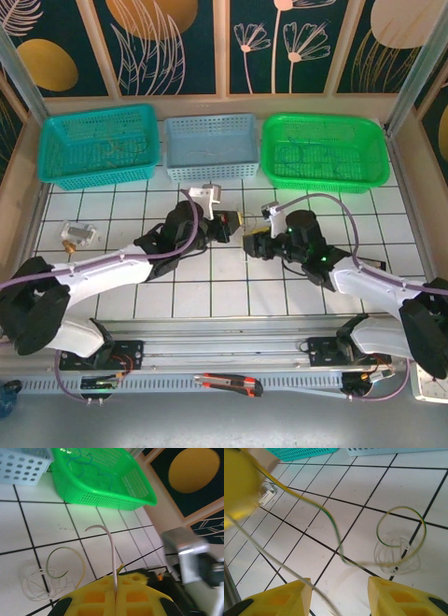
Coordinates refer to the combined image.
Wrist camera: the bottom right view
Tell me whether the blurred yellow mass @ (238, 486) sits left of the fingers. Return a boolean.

True

